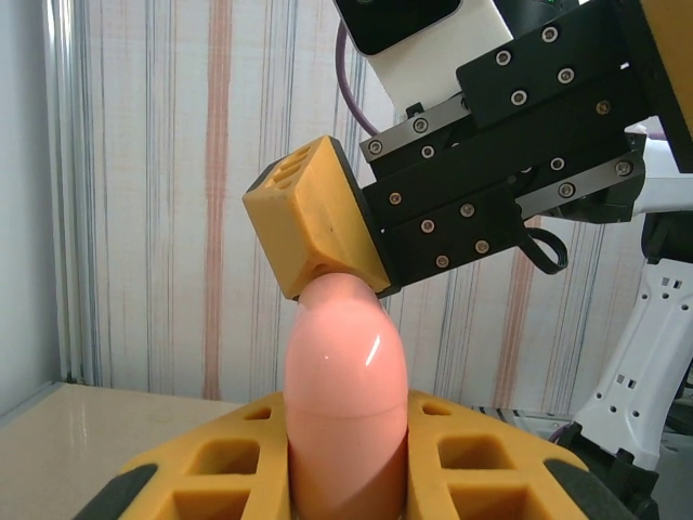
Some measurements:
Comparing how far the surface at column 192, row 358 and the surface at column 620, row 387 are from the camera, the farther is the surface at column 192, row 358.
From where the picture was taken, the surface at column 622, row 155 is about 0.149 m away.
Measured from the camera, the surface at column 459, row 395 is 0.759 m away.
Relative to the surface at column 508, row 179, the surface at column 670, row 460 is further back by 0.493 m.
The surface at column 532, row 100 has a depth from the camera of 0.145 m.
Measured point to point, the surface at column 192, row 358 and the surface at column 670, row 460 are 0.810 m apart.
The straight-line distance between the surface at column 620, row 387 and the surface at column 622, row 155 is 0.348 m.
